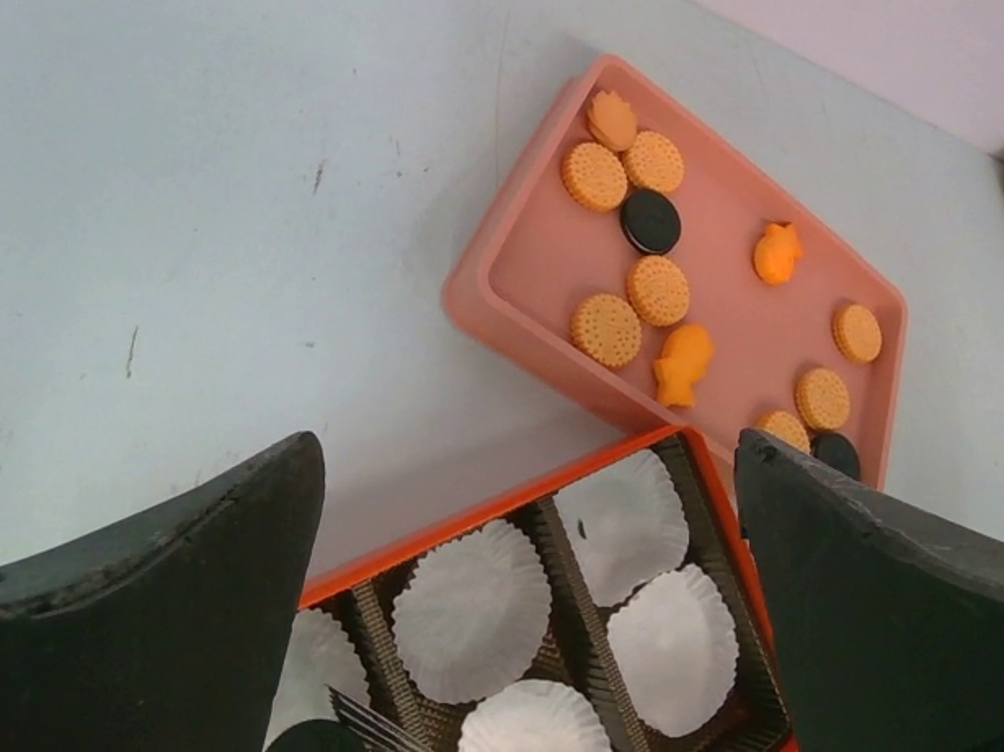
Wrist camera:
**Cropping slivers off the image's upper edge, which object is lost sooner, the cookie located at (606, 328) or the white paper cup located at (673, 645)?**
the cookie

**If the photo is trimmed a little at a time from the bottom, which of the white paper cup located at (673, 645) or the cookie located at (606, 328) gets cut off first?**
the white paper cup

